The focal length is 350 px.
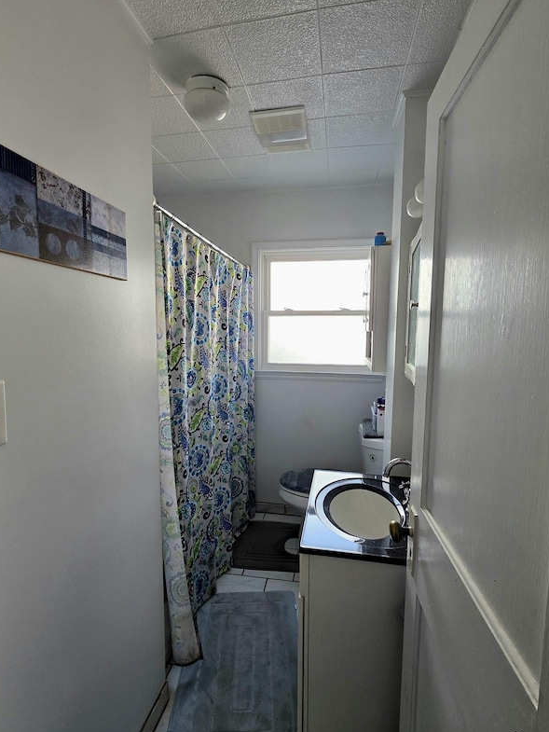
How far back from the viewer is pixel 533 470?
424 mm

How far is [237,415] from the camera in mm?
2525

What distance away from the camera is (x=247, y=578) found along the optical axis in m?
2.10

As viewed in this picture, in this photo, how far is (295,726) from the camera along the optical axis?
4.30 feet

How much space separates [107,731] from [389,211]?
3.01 meters

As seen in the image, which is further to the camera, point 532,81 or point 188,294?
point 188,294

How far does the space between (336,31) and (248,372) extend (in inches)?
76.7

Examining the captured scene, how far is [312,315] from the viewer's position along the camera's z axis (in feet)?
9.32

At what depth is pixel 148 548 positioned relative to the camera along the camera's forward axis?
1.28 m

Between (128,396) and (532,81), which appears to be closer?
(532,81)

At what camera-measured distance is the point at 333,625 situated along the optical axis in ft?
3.69

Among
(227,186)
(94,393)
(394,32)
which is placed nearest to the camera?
(94,393)

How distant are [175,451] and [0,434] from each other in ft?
3.03

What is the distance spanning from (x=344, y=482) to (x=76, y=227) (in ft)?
4.61

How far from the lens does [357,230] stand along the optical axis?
8.52 feet

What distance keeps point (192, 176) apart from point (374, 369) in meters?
1.80

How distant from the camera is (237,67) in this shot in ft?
4.48

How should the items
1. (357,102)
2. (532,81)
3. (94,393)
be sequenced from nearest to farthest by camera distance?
(532,81), (94,393), (357,102)

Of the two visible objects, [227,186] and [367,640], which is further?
[227,186]

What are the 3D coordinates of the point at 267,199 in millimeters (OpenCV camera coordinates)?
(-52, -1286, 2680)

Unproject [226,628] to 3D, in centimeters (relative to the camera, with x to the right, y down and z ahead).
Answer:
(-24, 131, 173)

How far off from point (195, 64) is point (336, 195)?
1468 mm

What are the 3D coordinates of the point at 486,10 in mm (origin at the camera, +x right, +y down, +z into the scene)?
(340, -571, 562)
